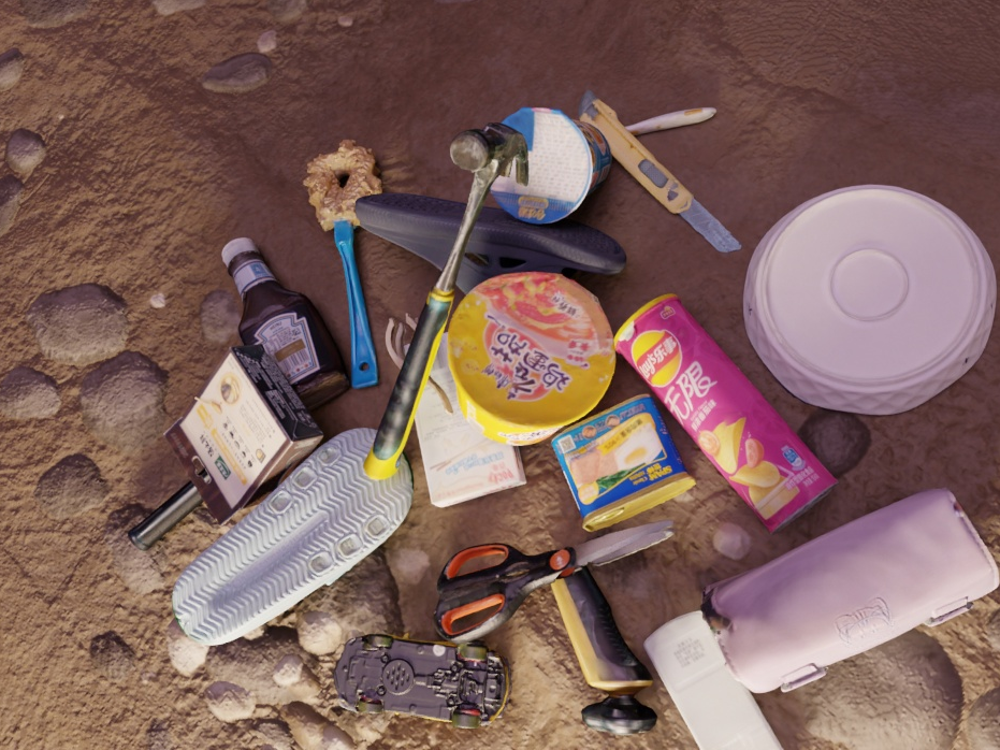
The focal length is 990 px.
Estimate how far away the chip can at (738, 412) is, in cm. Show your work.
Edge pixels: (635, 312), (806, 509)
True size across the view ≈ 21.8 cm
Size in the image = √((806 - 635)² + (509 - 312)²) = 261 px
Depth = focal length · true size / size in the image = 990 · 21.8 / 261 = 82.7 cm
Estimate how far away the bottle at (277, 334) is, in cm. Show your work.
Edge pixels: (221, 254), (349, 388)
True size across the view ≈ 18.3 cm
Size in the image = √((349 - 221)² + (388 - 254)²) = 185 px
Depth = focal length · true size / size in the image = 990 · 18.3 / 185 = 97.9 cm
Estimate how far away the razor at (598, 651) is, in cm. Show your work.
Edge pixels: (585, 567), (624, 735)
True size across the view ≈ 14.4 cm
Size in the image = √((624 - 585)² + (735 - 567)²) = 172 px
Depth = focal length · true size / size in the image = 990 · 14.4 / 172 = 82.9 cm
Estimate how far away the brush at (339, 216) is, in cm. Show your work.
Edge pixels: (323, 153), (376, 384)
True size across the view ≈ 23.4 cm
Size in the image = √((376 - 323)² + (384 - 153)²) = 237 px
Depth = focal length · true size / size in the image = 990 · 23.4 / 237 = 97.7 cm
